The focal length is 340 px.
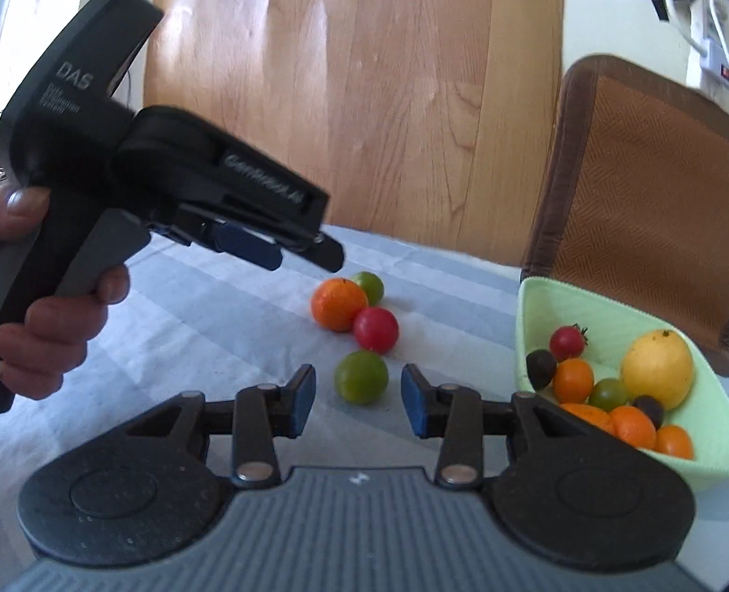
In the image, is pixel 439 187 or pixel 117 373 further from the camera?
pixel 439 187

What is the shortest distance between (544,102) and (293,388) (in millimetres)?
399

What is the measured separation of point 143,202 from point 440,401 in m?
0.132

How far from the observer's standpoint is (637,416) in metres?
0.133

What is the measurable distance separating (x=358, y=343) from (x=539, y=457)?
0.554 ft

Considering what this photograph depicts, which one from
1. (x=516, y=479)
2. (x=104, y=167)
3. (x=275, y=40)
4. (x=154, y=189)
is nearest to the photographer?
(x=516, y=479)

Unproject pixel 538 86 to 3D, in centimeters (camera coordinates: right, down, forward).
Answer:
(20.3, -23.9, 30.6)

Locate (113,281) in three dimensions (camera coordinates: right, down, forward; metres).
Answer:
(-0.104, -0.006, 0.115)

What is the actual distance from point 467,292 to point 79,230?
31.8 centimetres

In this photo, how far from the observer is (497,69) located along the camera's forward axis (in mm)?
317

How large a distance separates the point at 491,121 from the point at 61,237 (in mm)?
412

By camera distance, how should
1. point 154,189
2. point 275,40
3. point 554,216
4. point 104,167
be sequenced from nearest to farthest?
point 104,167 < point 154,189 < point 554,216 < point 275,40

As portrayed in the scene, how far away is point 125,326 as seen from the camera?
0.668 ft

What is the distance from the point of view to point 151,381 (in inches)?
6.63

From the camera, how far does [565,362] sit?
0.190 m

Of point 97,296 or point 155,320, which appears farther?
point 155,320

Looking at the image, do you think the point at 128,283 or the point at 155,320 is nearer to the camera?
the point at 128,283

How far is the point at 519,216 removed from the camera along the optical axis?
38.4 centimetres

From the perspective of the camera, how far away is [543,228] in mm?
370

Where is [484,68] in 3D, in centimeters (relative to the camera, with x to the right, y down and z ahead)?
(14.3, -26.4, 32.2)

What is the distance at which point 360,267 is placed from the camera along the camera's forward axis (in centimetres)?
34.8

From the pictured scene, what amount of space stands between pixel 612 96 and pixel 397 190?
302 mm

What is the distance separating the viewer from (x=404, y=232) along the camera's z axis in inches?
17.99
